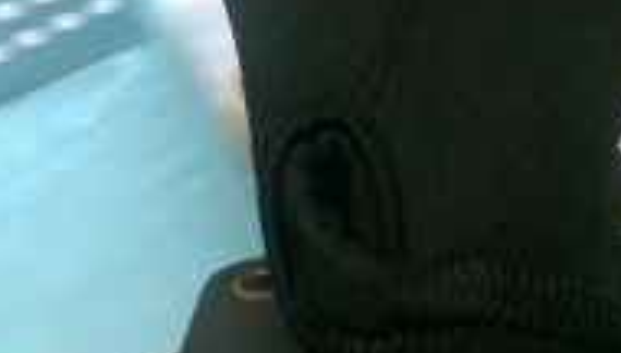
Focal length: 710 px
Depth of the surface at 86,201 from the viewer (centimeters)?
It's 27.4 centimeters away.

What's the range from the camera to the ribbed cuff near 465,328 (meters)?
Roughly 0.060 meters from the viewpoint.

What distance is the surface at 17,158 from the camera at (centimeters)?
I'd say 28.7 centimeters.

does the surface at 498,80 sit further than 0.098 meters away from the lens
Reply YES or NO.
NO

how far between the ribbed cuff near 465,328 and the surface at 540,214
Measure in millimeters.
Roughly 14 millimeters in a straight line.

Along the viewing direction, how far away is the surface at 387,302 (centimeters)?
I'd estimate 6.2 centimeters.

